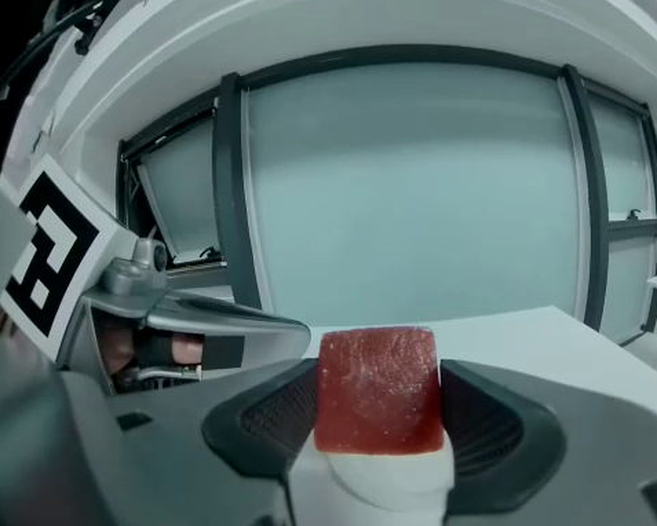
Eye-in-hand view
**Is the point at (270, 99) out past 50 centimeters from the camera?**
Yes.

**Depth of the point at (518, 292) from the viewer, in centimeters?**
69.5

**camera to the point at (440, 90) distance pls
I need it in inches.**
25.2

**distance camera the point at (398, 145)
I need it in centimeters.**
72.7

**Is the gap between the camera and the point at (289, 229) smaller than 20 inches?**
No.

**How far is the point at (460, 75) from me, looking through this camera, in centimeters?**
60.0

